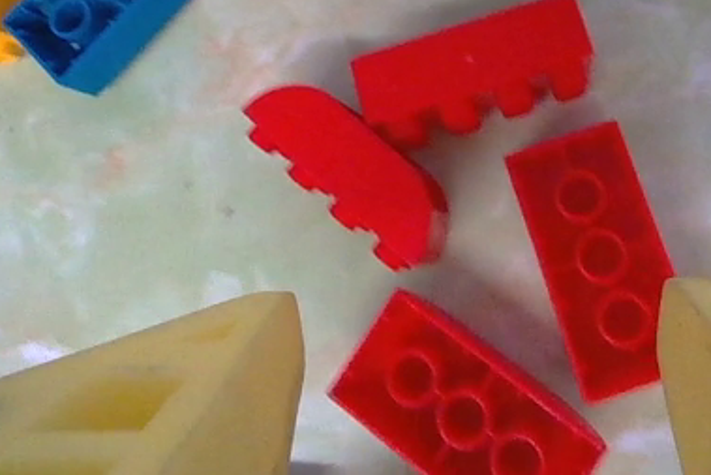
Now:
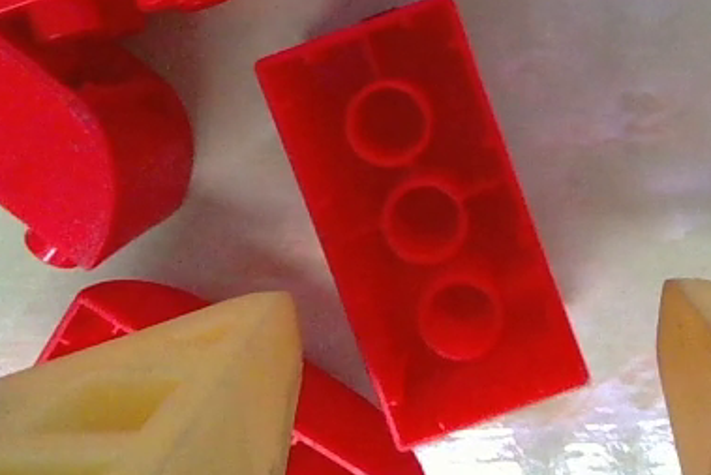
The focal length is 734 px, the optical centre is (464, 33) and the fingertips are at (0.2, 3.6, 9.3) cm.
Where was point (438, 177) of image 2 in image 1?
[610, 230]
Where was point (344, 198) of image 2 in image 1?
[553, 241]
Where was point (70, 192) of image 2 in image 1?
[404, 221]
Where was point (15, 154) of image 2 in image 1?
[376, 198]
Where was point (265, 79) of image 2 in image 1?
[510, 167]
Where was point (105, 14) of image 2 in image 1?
[424, 127]
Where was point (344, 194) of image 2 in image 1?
[553, 239]
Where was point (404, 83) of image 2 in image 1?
[589, 173]
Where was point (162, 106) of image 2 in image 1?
[435, 190]
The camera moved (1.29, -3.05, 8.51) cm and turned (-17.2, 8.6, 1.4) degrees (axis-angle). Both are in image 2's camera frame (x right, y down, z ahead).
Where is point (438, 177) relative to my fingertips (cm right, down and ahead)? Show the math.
In image 1: (610, 230)
Lens distortion: small
Corrected for the turn = (610, 230) rotated by (17.2, -8.6, -1.4) degrees = (496, 1)
Disparity in y = 1 - 177 = -176 px
Pixels from centre = 1 - 33 = -32 px
Depth = (focal length · move down - pixels from centre · move ahead) / disparity = (734 · (-3.05) - (-32) · 8.51) / (-176) = (-2238.7 - (-272.32)) / (-176) = -1966.38 / (-176) = 11.2 cm
Right of the camera = (x - centre x) · depth / focal length = (438 - 464) · 11.2 / 734 = -0.4 cm
Down from the camera = (y - centre y) · depth / focal length = (177 - 33) · 11.2 / 734 = 2.2 cm
Offset = (right, down, depth) - fingertips = (-0.4, 2.2, 11.2) - (0.2, 3.6, 9.3) = (-0.6, -1.4, 1.9) cm
Between the fingers? no
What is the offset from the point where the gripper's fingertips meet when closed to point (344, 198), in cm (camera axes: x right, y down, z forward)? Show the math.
In image 1: (553, 241)
Lens distortion: small
Corrected for the turn = (553, 241) rotated by (17.2, -8.6, -1.4) degrees = (443, 14)
Disparity in y = 14 - 198 = -184 px
Pixels from centre = 14 - 33 = -19 px
Depth = (focal length · move down - pixels from centre · move ahead) / disparity = (734 · (-3.05) - (-19) · 8.51) / (-184) = (-2238.7 - (-161.69)) / (-184) = -2077.01 / (-184) = 11.3 cm
Right of the camera = (x - centre x) · depth / focal length = (344 - 464) · 11.3 / 734 = -1.8 cm
Down from the camera = (y - centre y) · depth / focal length = (198 - 33) · 11.3 / 734 = 2.5 cm
Offset = (right, down, depth) - fingertips = (-1.8, 2.5, 11.3) - (0.2, 3.6, 9.3) = (-2.0, -1.1, 2.0) cm
Between the fingers? no
